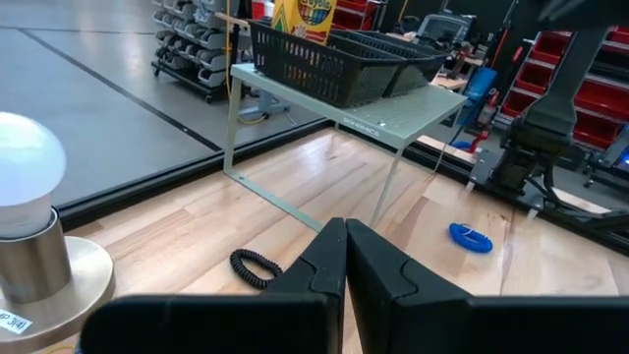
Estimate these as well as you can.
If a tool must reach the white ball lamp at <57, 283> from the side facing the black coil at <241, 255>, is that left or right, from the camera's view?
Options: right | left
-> right
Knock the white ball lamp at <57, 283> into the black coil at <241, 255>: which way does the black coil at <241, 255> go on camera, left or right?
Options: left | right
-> right
